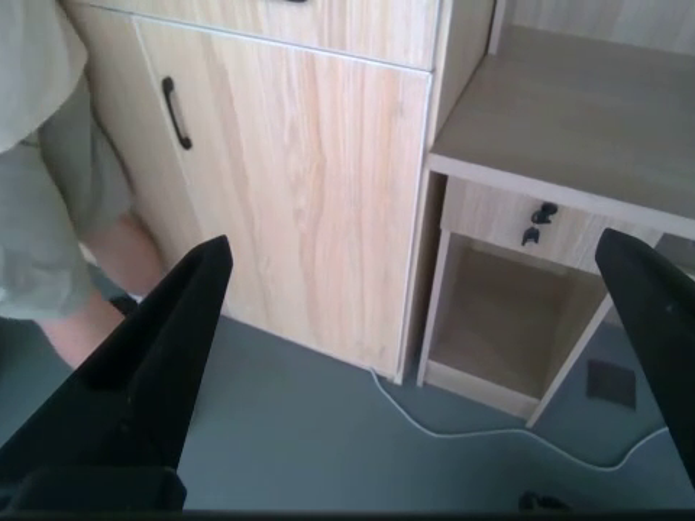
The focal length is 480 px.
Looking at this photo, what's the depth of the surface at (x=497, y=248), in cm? 114.2
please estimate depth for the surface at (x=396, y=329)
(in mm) 899
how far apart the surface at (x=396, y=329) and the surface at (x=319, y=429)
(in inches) 12.0
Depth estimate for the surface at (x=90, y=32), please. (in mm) 712
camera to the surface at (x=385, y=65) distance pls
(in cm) 55.5
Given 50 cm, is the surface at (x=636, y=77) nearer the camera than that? No
